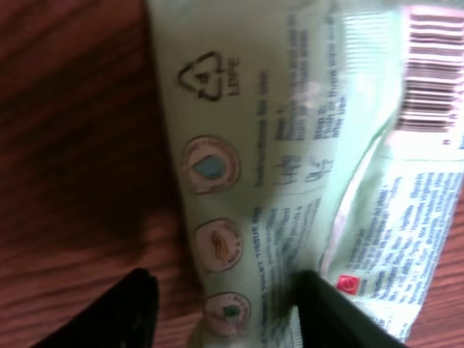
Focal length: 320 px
Would a robot that believes the green packet located at (x=327, y=92) is further right than the barcode in this view be mistaken? Answer in JSON.
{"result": "yes"}
If the image is rotated 180 degrees, which side of the barcode does the green packet located at (x=327, y=92) end up on: right or left? Answer in JSON.
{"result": "right"}
